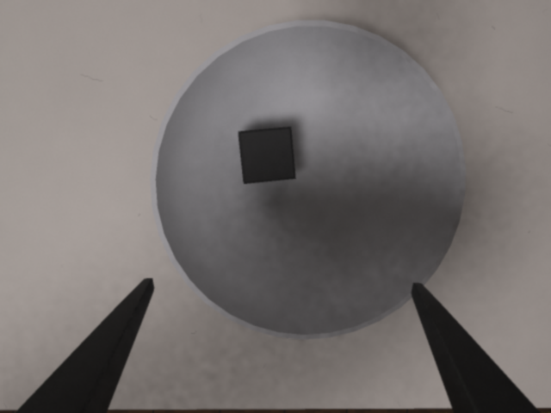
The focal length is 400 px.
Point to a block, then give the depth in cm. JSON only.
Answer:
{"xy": [267, 155], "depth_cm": 22.6}

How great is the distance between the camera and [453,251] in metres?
0.28

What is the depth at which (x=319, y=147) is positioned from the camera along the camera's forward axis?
0.858ft

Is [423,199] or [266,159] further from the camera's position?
[423,199]

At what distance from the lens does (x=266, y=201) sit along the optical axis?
263 millimetres

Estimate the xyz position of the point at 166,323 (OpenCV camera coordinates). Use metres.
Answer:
(-0.073, 0.079, 0.270)

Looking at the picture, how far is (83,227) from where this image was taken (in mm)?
257

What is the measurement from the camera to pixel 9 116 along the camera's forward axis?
0.24m

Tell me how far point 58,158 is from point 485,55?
0.935 ft

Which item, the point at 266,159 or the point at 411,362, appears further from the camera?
the point at 411,362

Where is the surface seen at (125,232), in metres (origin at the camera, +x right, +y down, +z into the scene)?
(-0.097, 0.017, 0.260)

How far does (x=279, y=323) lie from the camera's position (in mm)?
244

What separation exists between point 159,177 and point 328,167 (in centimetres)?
10.7

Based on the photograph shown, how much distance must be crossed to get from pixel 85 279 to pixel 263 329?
0.396ft

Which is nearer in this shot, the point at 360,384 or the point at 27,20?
the point at 27,20

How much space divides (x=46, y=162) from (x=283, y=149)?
0.488 ft

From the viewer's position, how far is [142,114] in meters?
0.25

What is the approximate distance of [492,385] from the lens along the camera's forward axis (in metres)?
0.10
